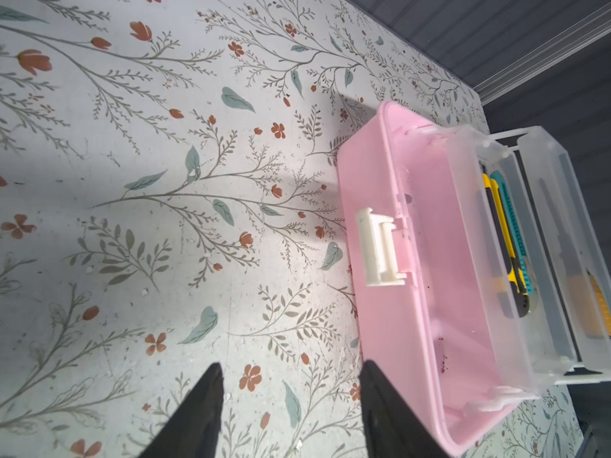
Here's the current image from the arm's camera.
Estimate the distance between the camera and point x=556, y=35.
a. 57.9 cm b. 40.2 cm c. 27.9 cm
Answer:
a
Which is the far one, point x=290, y=274 or point x=150, y=362?
a. point x=150, y=362 b. point x=290, y=274
Answer:
b
How far off is point x=138, y=393 from whoever took this picture?
a. 14.1 cm b. 9.7 cm
Answer:
a
Find out if point x=494, y=336 is farther than 60 cm from the camera
a. Yes b. No
Answer:
b
Does point x=419, y=55 lie farther from the camera than point x=64, y=339?
a. No b. Yes
Answer:
b
Measure the straight-line distance from point x=556, y=35 to point x=494, y=336.
a. 100.3 cm b. 47.4 cm c. 69.0 cm d. 146.0 cm
Answer:
c
